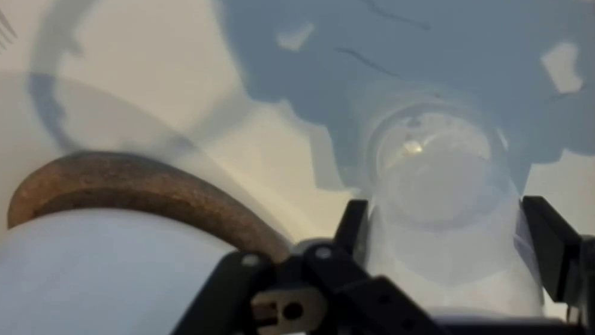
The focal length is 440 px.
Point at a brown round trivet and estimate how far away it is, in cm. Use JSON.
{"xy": [136, 178], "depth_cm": 20.9}
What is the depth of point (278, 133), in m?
0.19
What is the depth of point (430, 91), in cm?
17.0
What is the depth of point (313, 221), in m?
0.22
